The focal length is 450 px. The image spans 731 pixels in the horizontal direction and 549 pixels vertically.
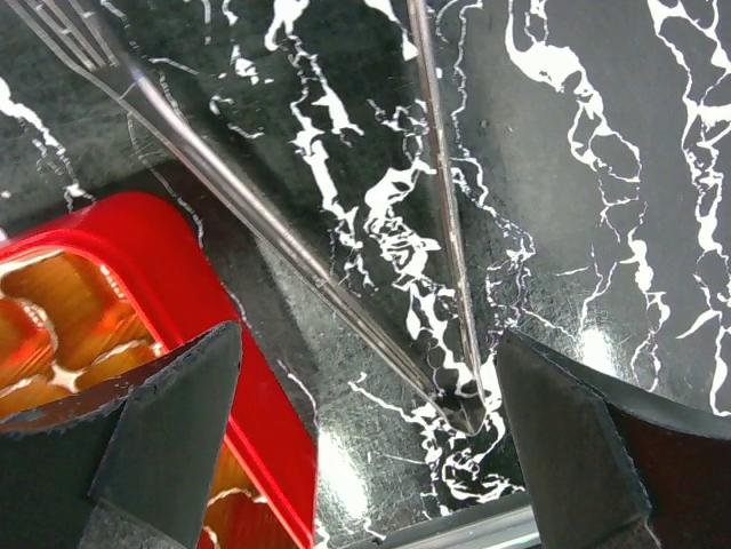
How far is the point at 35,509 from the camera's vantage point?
0.200 feet

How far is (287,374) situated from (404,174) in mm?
116

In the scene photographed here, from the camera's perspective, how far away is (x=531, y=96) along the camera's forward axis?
0.181 metres

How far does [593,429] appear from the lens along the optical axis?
8.4 centimetres

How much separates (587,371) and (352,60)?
13.8cm

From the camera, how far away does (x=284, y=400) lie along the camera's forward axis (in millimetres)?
231

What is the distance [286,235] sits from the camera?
0.652 ft

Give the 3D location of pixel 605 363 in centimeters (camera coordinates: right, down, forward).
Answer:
(12.7, 4.5, 23.9)

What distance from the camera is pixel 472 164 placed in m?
0.191

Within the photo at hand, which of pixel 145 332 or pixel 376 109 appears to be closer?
pixel 376 109

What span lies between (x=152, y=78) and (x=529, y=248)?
0.174m

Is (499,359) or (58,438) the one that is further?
(499,359)

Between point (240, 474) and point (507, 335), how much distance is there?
147 mm

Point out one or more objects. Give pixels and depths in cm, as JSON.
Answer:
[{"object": "tin", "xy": [114, 343], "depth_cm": 19.3}]

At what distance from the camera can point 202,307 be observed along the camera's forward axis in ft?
0.598

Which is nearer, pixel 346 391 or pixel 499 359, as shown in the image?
pixel 499 359

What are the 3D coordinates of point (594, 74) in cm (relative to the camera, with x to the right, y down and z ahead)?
(9.0, -8.2, 17.8)

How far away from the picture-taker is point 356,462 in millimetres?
258
